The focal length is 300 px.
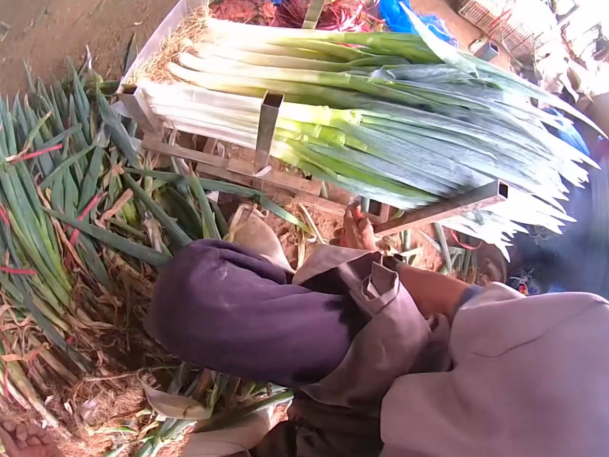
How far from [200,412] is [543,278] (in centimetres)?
101.1

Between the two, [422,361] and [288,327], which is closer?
[288,327]

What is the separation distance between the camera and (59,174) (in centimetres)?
53.2

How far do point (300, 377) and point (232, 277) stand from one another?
0.14 m

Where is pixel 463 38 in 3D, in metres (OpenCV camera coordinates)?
(0.794, -0.972, 1.113)

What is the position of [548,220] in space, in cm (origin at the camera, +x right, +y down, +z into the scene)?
(51.9, -1.7, 47.2)

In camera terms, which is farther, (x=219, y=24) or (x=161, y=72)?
(x=219, y=24)

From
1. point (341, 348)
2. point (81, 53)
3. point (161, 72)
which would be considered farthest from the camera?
point (81, 53)

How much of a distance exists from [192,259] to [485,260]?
91.0cm

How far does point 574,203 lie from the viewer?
65.7 cm

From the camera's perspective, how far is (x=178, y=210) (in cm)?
70.0

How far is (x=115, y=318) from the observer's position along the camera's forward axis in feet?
1.76

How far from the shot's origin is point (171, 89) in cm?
43.1

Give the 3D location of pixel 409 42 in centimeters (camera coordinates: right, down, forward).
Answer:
(20.2, -36.7, 47.2)

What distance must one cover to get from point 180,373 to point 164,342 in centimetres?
37.5

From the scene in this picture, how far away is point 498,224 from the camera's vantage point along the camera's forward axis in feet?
1.85

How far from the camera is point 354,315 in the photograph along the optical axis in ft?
1.27

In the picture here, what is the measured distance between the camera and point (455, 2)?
1.08 metres

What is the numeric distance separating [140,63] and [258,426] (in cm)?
78.6

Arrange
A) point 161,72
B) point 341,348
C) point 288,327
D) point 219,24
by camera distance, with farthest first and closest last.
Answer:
point 219,24
point 161,72
point 341,348
point 288,327

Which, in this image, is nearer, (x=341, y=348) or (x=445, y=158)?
(x=341, y=348)

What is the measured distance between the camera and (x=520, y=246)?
808 millimetres

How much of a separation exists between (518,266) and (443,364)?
30.07 inches
